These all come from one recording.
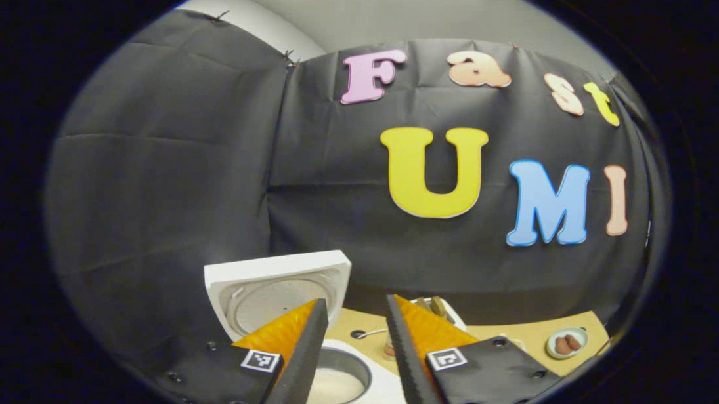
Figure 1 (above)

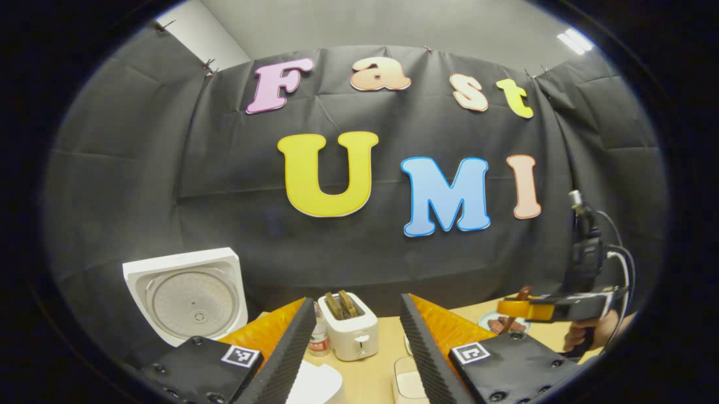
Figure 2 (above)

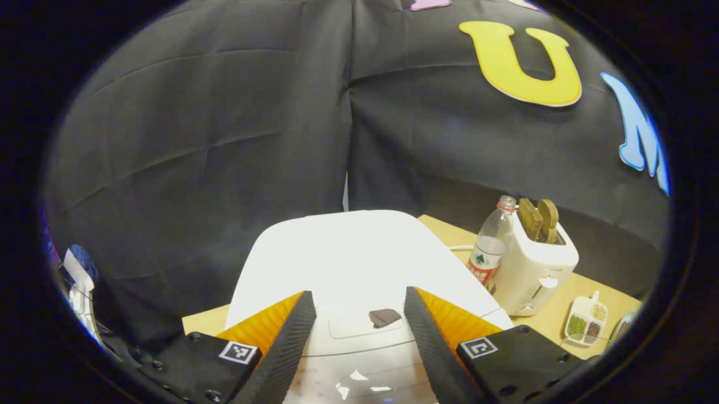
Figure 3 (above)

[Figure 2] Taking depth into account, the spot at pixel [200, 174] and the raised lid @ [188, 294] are 65.1 cm apart.
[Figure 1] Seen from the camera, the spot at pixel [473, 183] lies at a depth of 59.8 cm.
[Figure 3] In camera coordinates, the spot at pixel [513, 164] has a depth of 44.2 cm.
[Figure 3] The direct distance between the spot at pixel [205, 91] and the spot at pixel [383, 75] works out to 61.2 cm.
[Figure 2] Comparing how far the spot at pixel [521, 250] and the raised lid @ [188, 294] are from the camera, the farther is the spot at pixel [521, 250].
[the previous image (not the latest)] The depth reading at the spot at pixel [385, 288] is 74.1 cm.
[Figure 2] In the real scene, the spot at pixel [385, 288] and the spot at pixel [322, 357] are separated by 38.4 cm, point to point.
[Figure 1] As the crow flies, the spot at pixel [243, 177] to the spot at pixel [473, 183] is 83.6 cm.
